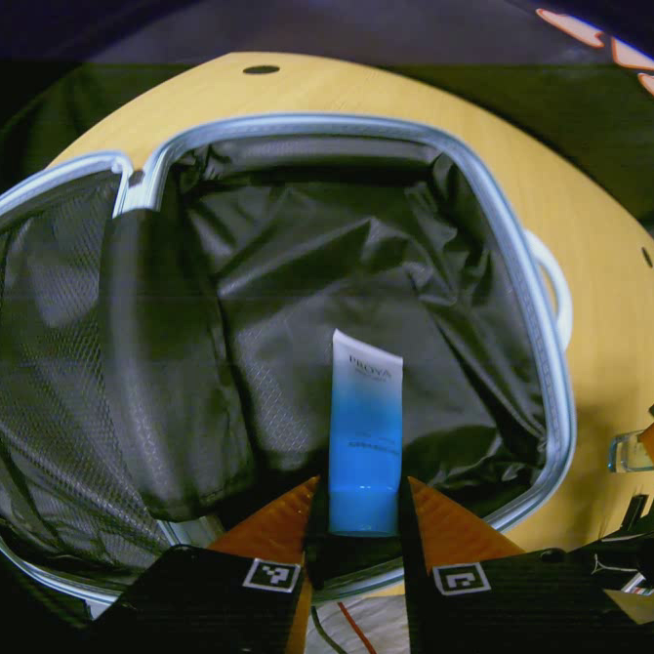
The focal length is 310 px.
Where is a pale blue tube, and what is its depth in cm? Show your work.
Position in the image: (364, 450)
Endpoints: (330, 432), (402, 435)
Apparent size = √((402 - 330)² + (435 - 432)²) = 72 px
True size ≈ 3.5 cm
Depth = focal length × true size / apparent size = 310 × 3.5 / 72 = 15.1 cm
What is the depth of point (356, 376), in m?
0.165
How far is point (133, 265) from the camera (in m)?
0.100
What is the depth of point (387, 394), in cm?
16.2
